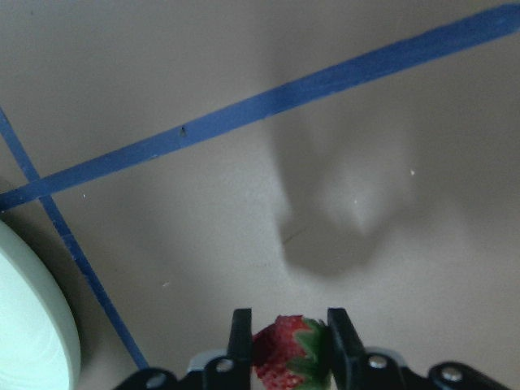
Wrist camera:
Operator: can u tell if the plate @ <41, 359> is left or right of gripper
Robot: Left
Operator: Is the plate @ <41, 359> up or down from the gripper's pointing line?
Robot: Down
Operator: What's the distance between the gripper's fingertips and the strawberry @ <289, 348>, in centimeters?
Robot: 2.3 centimeters
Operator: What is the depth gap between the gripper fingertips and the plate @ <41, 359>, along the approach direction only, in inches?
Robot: 3.5 inches
